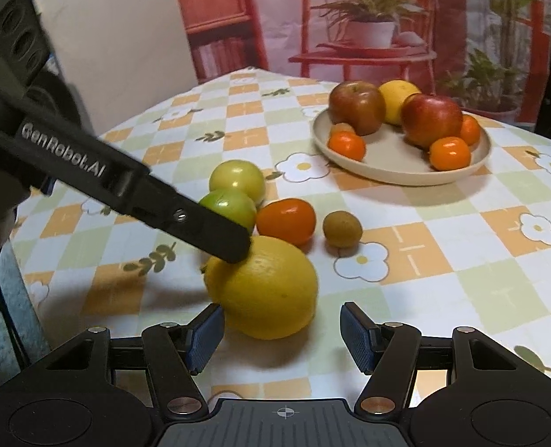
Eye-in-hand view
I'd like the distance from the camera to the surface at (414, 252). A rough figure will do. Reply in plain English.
Looks like 0.22 meters.
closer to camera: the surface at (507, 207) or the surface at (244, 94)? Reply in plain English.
That's the surface at (507, 207).
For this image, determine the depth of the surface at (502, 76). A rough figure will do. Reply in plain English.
Around 0.85 meters.
